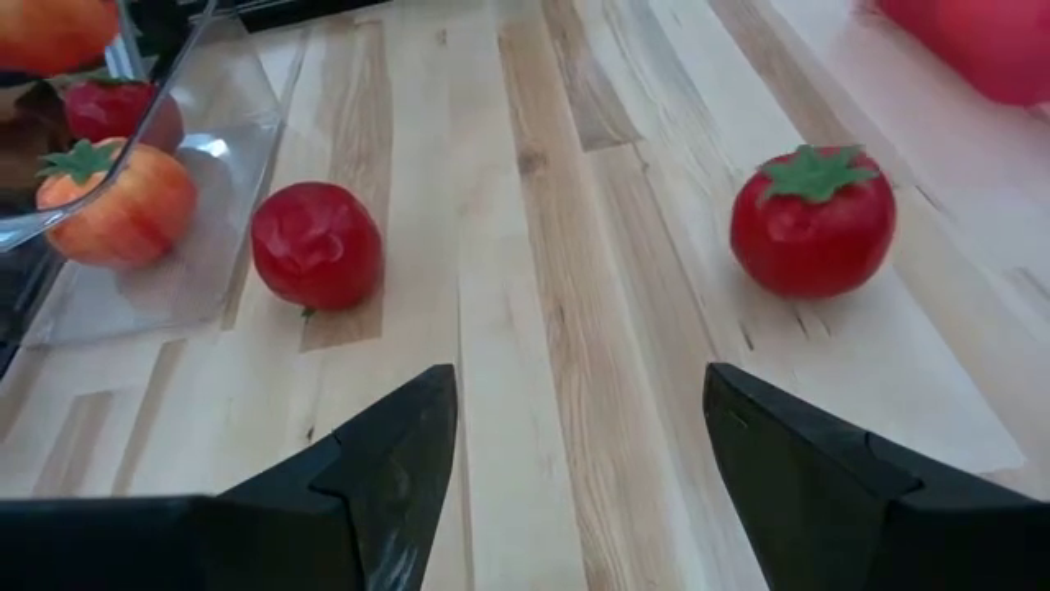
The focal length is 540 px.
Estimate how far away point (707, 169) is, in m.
0.32
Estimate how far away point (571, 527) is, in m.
0.22
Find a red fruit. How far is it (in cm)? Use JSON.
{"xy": [814, 207], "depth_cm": 22.2}
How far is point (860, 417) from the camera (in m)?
0.22
